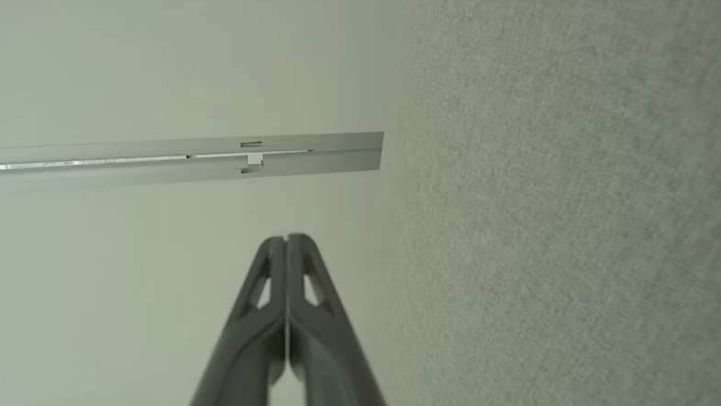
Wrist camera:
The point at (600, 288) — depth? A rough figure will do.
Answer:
18cm.
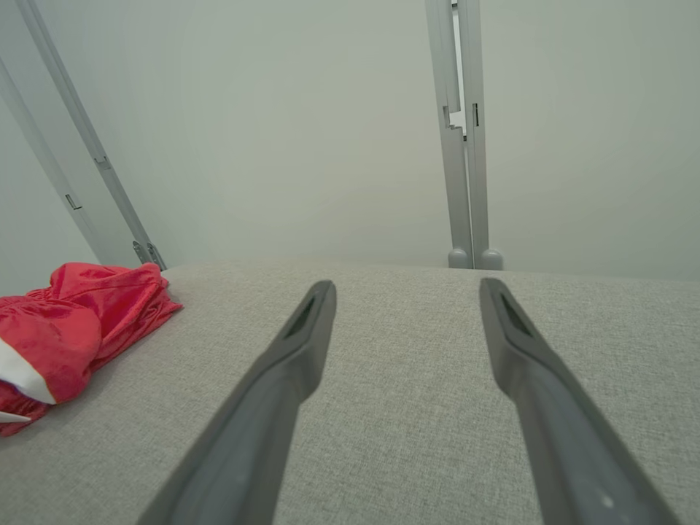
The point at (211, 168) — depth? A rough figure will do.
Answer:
91cm.
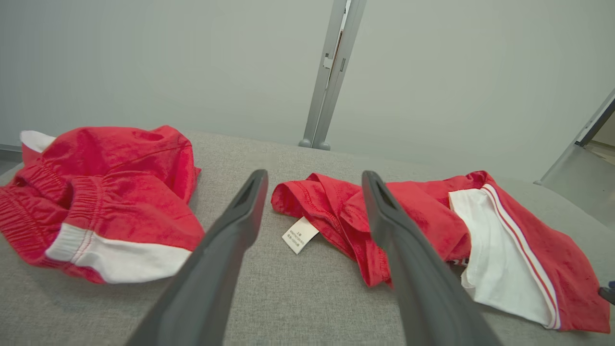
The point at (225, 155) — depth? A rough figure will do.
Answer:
36cm.
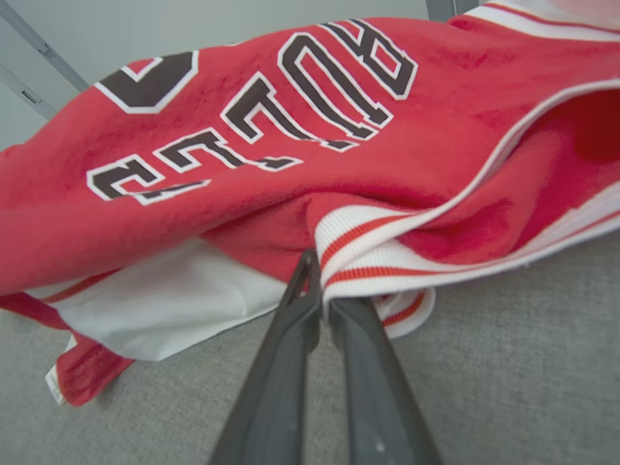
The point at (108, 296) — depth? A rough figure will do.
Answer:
13cm.
